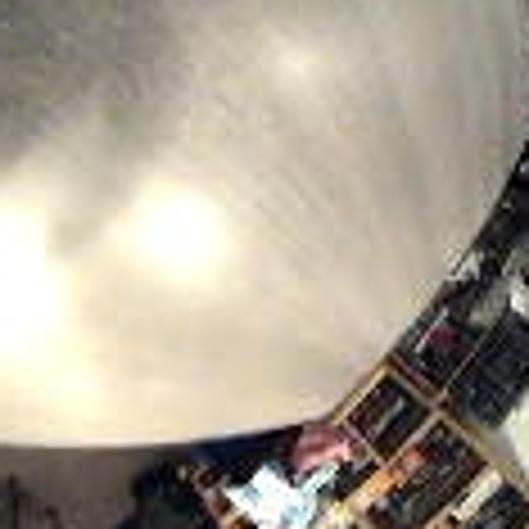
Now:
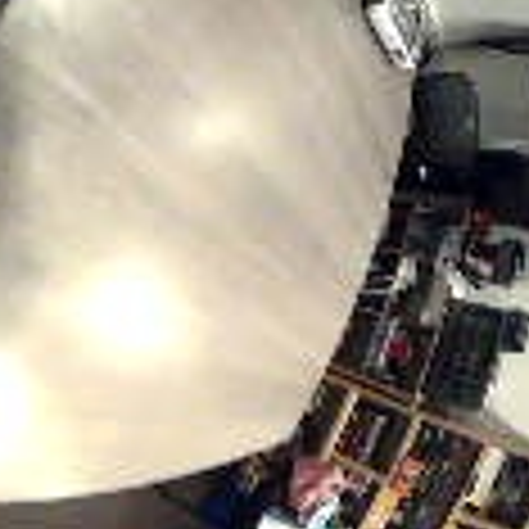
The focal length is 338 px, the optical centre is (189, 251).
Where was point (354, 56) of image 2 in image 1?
[512, 21]
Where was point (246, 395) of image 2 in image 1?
[305, 365]
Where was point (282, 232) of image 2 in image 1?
[402, 197]
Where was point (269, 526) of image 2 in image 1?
[264, 476]
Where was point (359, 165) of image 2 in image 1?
[488, 143]
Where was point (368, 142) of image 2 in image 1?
[501, 121]
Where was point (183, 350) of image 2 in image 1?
[261, 307]
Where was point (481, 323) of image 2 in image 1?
[528, 343]
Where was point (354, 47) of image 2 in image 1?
[515, 12]
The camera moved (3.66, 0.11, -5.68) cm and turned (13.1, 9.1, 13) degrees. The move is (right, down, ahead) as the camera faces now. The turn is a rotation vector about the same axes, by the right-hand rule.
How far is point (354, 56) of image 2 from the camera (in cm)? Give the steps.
Same point in image 1: (512, 21)
Lens distortion: too large to triangulate
Depth ≈ 43.2 cm
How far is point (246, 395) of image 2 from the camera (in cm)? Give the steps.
Same point in image 1: (305, 365)
Lens distortion: too large to triangulate
Depth ≈ 38.7 cm
